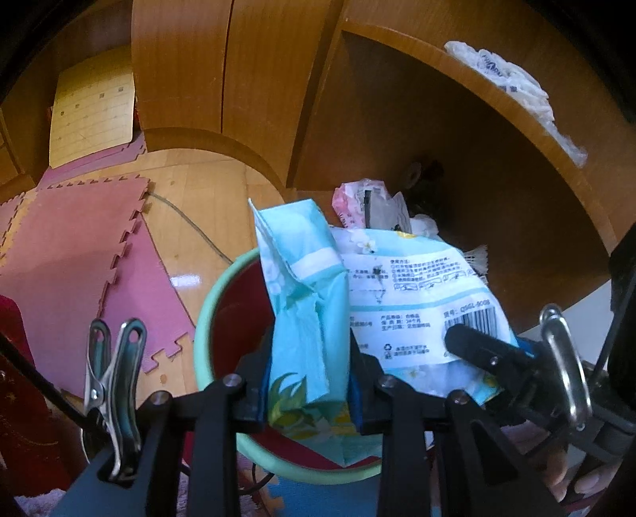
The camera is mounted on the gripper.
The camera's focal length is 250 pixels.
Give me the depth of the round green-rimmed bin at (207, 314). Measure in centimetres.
Somewhere near 17.6 centimetres.

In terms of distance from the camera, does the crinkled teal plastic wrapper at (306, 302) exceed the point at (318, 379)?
yes

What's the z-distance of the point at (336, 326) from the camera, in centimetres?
9.0 centimetres, roughly.

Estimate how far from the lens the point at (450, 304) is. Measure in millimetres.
Maybe 134 millimetres.

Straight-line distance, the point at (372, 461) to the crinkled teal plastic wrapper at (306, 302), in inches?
Best guess: 6.4 inches.

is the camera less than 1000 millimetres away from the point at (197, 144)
yes

